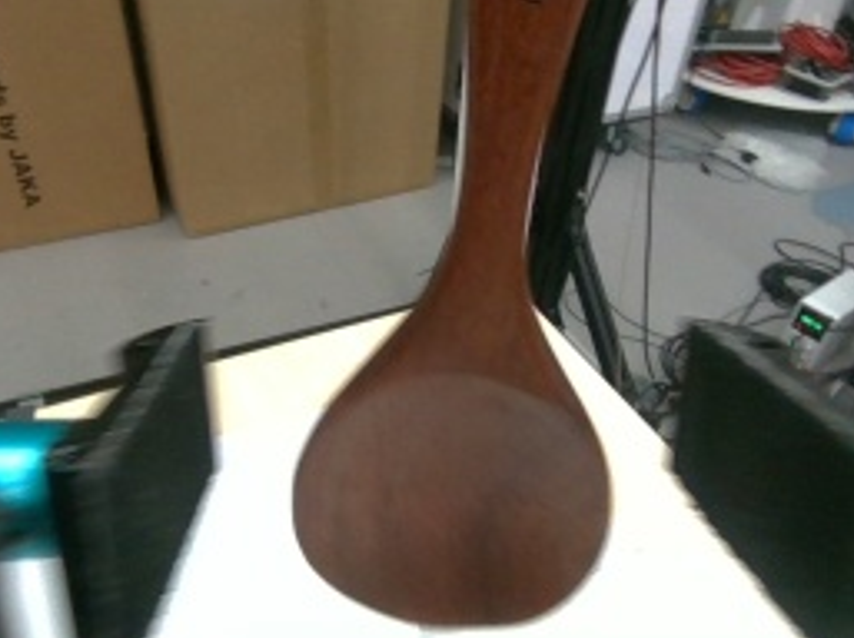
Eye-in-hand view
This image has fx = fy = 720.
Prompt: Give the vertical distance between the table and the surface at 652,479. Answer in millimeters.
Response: Its height is 0 millimeters.

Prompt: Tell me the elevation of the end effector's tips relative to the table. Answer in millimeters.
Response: I'd estimate 289 millimeters.

